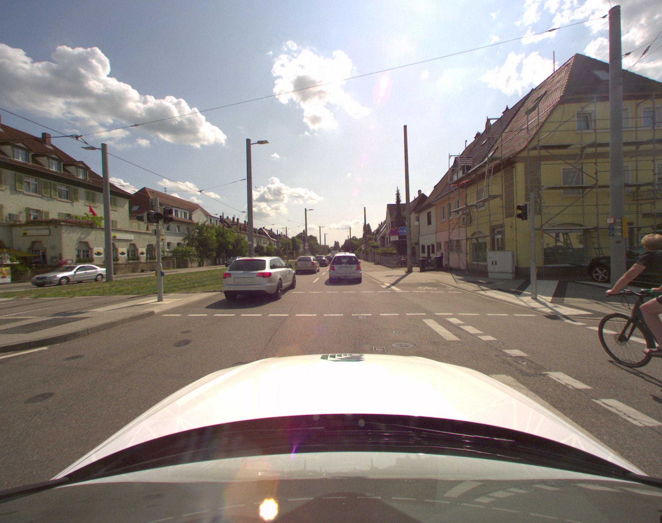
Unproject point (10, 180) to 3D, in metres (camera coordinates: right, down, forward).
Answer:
(-28.75, -7.17, 24.42)

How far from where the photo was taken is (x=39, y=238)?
24.5 metres

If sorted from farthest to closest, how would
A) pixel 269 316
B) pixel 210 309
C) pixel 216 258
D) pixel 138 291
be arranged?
pixel 216 258 → pixel 138 291 → pixel 210 309 → pixel 269 316

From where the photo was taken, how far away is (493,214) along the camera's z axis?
1562cm

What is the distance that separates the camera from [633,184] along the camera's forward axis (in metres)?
12.3

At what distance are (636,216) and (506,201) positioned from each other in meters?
5.94

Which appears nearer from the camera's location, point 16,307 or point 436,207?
point 16,307

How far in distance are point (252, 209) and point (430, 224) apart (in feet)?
60.7

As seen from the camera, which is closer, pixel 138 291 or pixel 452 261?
pixel 138 291

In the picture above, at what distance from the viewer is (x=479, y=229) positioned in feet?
56.6

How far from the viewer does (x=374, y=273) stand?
2043cm

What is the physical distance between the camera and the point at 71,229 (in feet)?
82.9

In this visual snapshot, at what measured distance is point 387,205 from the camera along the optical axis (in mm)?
53199

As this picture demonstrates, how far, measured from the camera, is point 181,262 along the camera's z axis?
142 ft

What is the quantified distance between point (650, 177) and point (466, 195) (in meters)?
8.73

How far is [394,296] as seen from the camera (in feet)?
30.5

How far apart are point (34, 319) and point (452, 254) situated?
2331cm

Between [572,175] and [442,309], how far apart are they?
12.0 m

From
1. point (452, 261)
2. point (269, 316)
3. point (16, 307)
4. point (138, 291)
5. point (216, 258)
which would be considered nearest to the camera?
point (269, 316)

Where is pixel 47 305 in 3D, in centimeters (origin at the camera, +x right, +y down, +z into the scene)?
(-984, 148, 956)

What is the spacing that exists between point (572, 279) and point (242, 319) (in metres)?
14.0

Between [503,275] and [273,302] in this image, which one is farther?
[503,275]

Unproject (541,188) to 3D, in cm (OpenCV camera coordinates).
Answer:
(1082, -372, 1307)
